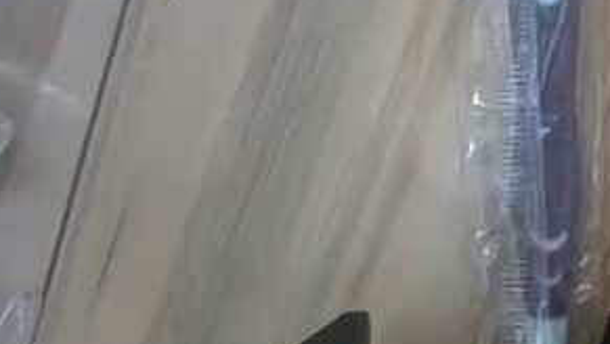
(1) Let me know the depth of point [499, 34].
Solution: 102 mm
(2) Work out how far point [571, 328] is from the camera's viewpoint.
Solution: 94 mm
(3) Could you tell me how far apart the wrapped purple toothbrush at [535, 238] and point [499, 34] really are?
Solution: 32 mm
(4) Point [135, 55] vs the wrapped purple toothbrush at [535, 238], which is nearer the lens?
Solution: the wrapped purple toothbrush at [535, 238]
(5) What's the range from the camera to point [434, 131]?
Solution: 107 mm
